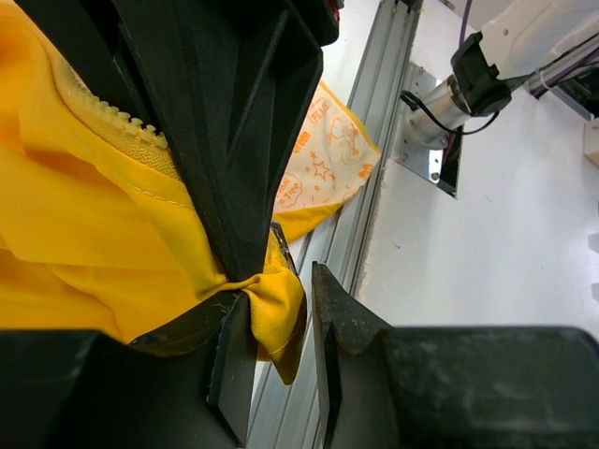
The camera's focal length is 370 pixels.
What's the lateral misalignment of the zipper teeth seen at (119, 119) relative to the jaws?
4.0 cm left
